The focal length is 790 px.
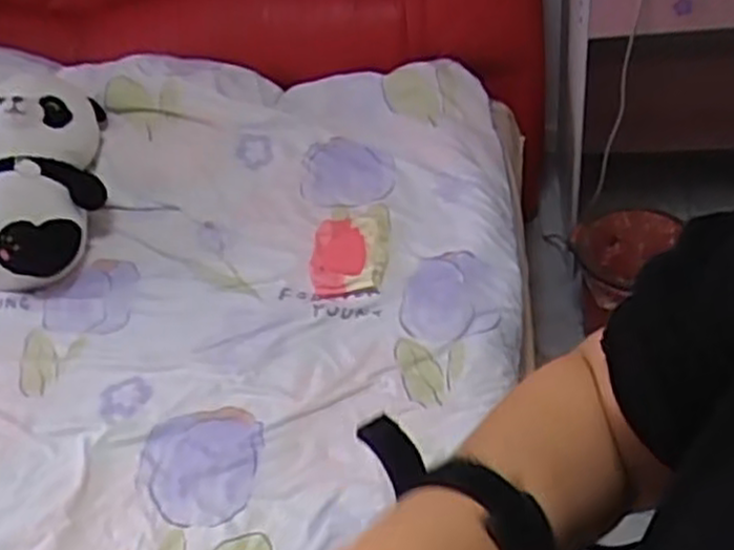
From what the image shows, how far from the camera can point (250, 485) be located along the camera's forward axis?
1.059 m

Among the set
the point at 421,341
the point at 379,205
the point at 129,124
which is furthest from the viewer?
the point at 129,124

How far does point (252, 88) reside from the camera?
1.607 meters

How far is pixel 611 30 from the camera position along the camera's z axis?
4.543 feet

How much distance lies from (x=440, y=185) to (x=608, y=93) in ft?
1.522

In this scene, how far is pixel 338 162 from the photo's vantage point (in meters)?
1.498

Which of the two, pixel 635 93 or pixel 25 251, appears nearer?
pixel 25 251

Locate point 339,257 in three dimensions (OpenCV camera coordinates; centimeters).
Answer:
(-4.5, -2.9, 132.3)

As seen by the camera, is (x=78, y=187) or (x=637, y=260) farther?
(x=637, y=260)

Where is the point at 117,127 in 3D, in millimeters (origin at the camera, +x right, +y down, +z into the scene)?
(-485, -287, 1558)

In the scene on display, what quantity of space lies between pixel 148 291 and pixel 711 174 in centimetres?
116.7

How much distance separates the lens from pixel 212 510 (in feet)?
3.426

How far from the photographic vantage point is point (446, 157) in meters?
1.441

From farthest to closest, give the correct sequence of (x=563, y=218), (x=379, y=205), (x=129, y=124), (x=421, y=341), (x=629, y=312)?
1. (x=563, y=218)
2. (x=129, y=124)
3. (x=379, y=205)
4. (x=421, y=341)
5. (x=629, y=312)

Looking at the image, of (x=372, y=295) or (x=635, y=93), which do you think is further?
(x=635, y=93)

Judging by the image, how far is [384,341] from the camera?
1210mm

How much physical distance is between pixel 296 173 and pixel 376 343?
0.476 meters

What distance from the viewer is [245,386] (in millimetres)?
1171

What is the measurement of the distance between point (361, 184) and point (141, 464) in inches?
24.42

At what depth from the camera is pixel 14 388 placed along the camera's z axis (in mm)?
1253

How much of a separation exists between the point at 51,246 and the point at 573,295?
1166mm

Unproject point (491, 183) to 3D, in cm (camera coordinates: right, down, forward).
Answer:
(22.5, -16.5, 141.6)

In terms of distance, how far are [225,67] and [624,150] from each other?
33.03 inches
